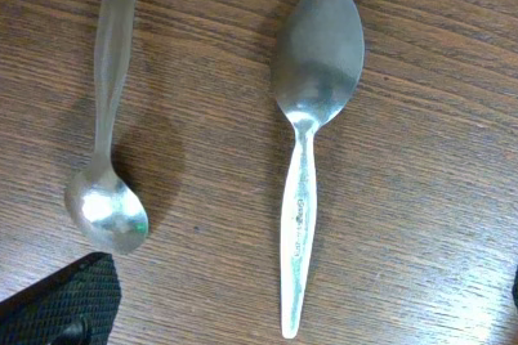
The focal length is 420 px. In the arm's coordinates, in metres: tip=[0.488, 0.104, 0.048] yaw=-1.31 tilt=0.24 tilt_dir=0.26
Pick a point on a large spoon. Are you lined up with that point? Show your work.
Large spoon: at (308, 138)
Going straight down, the gripper lands at: (317, 196)
Error right in the image ≈ -0.003 m
Error up in the image ≈ 0.020 m
Image right, in the arm's axes = (cos(yaw), sin(yaw)) = (cos(-1.31), sin(-1.31)) = (0.258, -0.966)
Image up, in the arm's axes = (-sin(yaw), cos(yaw)) = (0.966, 0.258)
Move = error right × image right + error up × image up = -0.003 × (0.258, -0.966) + 0.020 × (0.966, 0.258) = (0.019, 0.008) m
Target = tip + move = (0.488, 0.104) + (0.019, 0.008) = (0.507, 0.112) m
Length of the move = √(0.019² + 0.008²) = 0.021 m
Lined up (within 0.02 m)? 0.021 ≥ 0.02, so no
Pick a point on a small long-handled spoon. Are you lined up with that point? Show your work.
Small long-handled spoon: at (110, 86)
Going straight down, the gripper lands at: (317, 196)
Error right in the image ≈ -0.064 m
Error up in the image ≈ 0.037 m
Image right, in the arm's axes = (cos(yaw), sin(yaw)) = (cos(-1.31), sin(-1.31)) = (0.258, -0.966)
Image up, in the arm's axes = (-sin(yaw), cos(yaw)) = (0.966, 0.258)
Move = error right × image right + error up × image up = -0.064 × (0.258, -0.966) + 0.037 × (0.966, 0.258) = (0.019, 0.071) m
Target = tip + move = (0.488, 0.104) + (0.019, 0.071) = (0.507, 0.175) m
Length of the move = √(0.019² + 0.071²) = 0.073 m
Lined up (within 0.02 m)? 0.073 ≥ 0.02, so no
